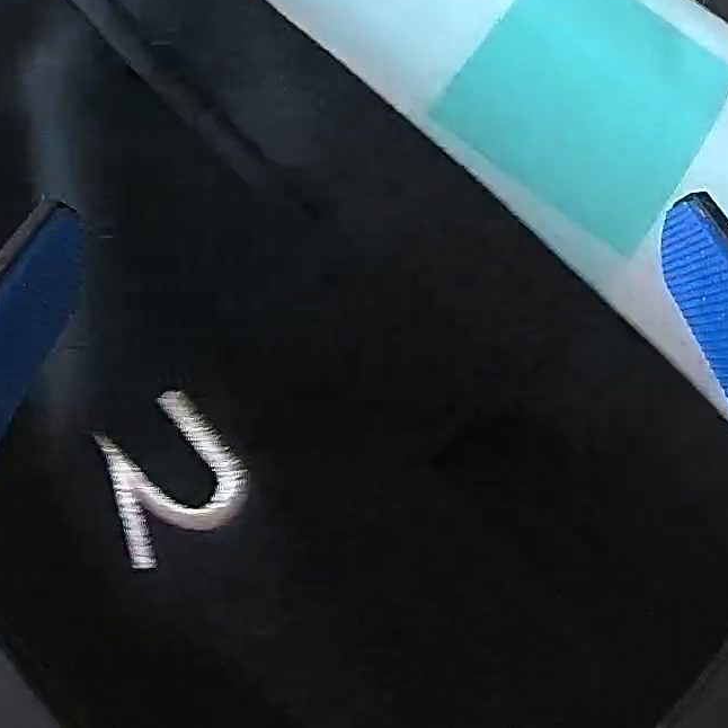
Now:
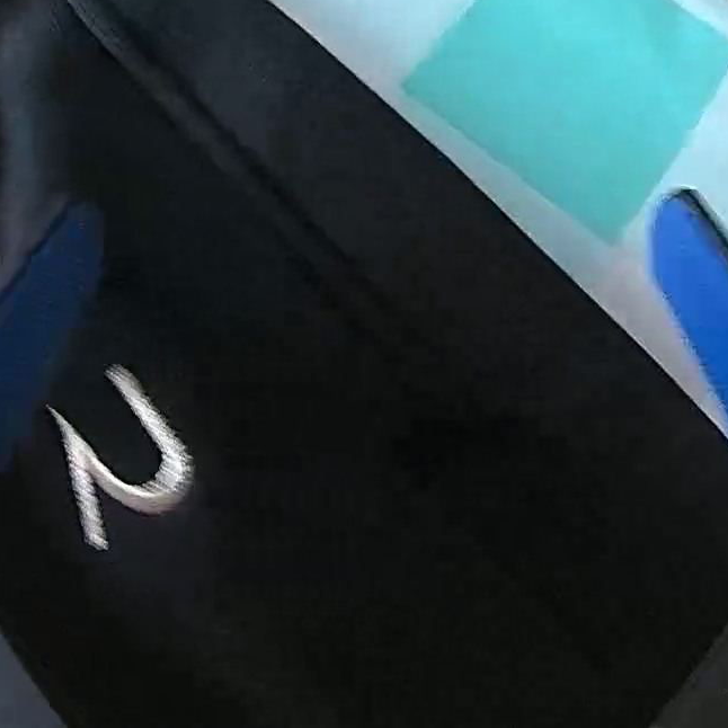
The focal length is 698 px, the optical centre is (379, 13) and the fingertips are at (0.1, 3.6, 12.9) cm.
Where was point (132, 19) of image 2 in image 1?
[156, 39]
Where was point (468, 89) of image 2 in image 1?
[489, 111]
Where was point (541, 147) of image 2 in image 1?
[558, 165]
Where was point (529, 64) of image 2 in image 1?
[546, 88]
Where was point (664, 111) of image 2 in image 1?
[670, 131]
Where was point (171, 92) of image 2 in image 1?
[196, 110]
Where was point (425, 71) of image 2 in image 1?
[448, 94]
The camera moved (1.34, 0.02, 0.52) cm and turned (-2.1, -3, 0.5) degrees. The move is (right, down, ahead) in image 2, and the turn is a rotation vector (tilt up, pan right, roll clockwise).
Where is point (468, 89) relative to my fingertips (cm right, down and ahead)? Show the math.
Match in image 1: (489, 111)
Lens distortion: small
With the camera's turn undone = (489, 111) rotated by (2.1, 3, -0.5) degrees = (527, 85)
Disparity in x = 527 − 468 = 59 px
Pixels from centre = 527 − 379 = 148 px
Depth = (focal length × move right − pixels from centre × move ahead) / disparity = (698 × 1.34 − 148 × 0.52) / 59 = (935.32 − 76.96) / 59 = 858.36 / 59 = 14.5 cm
Right of the camera = (x − centre x) × depth / focal length = (468 − 379) × 14.5 / 698 = 1.8 cm
Down from the camera = (y − centre y) × depth / focal length = (89 − 13) × 14.5 / 698 = 1.6 cm
Offset = (right, down, depth) − fingertips = (1.8, 1.6, 14.5) − (0.1, 3.6, 12.9) = (1.7, -2.0, 1.6) cm
Would closing now pinch that exact spot? no
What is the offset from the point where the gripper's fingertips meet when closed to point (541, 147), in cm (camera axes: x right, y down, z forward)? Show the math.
Match in image 1: (558, 165)
Lens distortion: small
With the camera's turn undone = (558, 165) rotated by (2.1, 3, -0.5) degrees = (597, 139)
Disparity in x = 597 − 541 = 56 px
Pixels from centre = 597 − 379 = 218 px
Depth = (focal length × move right − pixels from centre × move ahead) / disparity = (698 × 1.34 − 218 × 0.52) / 56 = (935.32 − 113.36) / 56 = 821.96 / 56 = 14.7 cm
Right of the camera = (x − centre x) × depth / focal length = (541 − 379) × 14.7 / 698 = 3.4 cm
Down from the camera = (y − centre y) × depth / focal length = (147 − 13) × 14.7 / 698 = 2.8 cm
Offset = (right, down, depth) − fingertips = (3.4, 2.8, 14.7) − (0.1, 3.6, 12.9) = (3.3, -0.8, 1.8) cm
Would closing now pinch that exact spot? no
